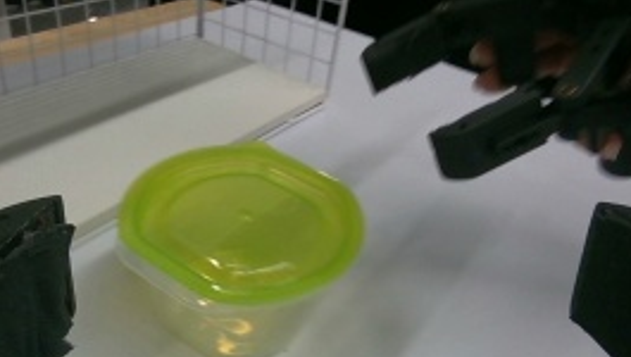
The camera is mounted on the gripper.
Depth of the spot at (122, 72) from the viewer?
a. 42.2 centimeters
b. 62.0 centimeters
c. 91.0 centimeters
a
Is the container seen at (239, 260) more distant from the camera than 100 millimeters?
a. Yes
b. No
a
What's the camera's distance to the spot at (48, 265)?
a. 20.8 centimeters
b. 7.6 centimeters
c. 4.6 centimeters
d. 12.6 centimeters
b
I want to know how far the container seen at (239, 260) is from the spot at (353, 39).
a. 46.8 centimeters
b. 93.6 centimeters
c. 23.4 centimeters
a
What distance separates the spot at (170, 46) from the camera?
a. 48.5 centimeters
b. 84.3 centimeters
a
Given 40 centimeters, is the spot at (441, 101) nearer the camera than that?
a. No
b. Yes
a
